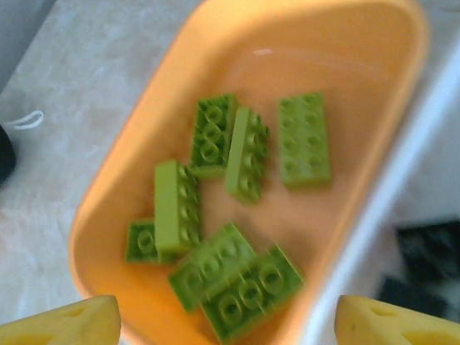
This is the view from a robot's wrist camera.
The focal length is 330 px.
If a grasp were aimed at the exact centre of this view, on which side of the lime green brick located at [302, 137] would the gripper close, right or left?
Left
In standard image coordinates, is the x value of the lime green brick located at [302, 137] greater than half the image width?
Yes
